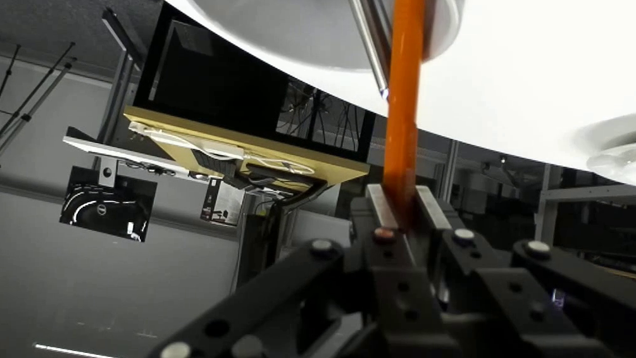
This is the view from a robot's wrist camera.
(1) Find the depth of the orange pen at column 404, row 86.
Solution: 0.15m, roughly.
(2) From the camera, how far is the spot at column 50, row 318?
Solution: Approximately 3.45m.
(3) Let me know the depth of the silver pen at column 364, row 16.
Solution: Roughly 0.15m from the viewpoint.
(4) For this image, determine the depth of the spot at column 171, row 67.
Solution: That's 1.29m.
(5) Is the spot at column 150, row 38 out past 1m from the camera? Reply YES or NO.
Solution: YES.
